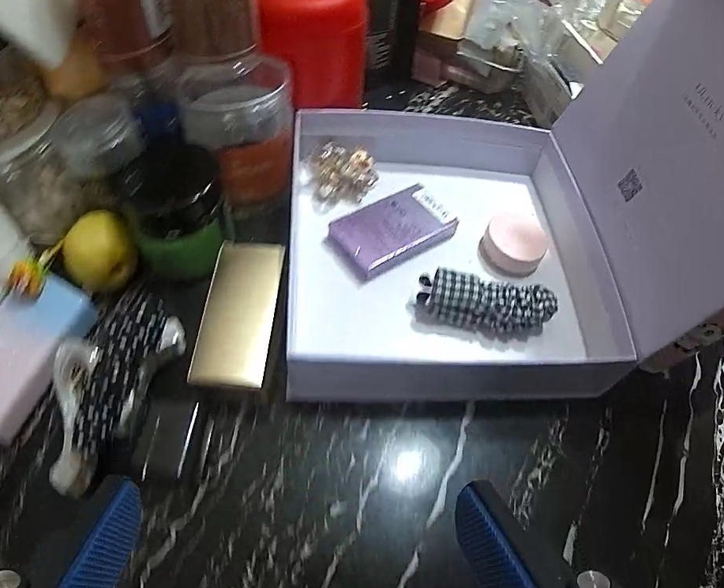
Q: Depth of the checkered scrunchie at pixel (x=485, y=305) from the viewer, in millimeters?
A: 315 millimeters.
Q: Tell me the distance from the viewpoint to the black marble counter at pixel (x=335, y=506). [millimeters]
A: 264 millimeters.
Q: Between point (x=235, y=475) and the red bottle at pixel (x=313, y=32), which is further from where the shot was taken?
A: The red bottle at pixel (x=313, y=32).
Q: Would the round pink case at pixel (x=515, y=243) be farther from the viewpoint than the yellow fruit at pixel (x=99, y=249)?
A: Yes.
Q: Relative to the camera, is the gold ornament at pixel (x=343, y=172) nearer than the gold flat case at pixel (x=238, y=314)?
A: No.
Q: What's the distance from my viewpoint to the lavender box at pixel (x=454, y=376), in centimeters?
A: 27.5 centimeters.
